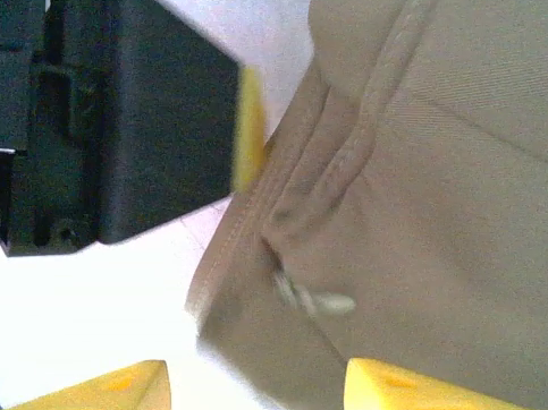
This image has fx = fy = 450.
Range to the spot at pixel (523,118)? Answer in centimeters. 12.9cm
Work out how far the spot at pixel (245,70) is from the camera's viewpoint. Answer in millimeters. 118mm
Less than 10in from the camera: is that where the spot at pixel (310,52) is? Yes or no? yes
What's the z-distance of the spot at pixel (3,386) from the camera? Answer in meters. 0.320m
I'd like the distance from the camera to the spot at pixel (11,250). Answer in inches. 3.6in
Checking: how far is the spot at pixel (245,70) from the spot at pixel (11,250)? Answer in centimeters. 7.1cm
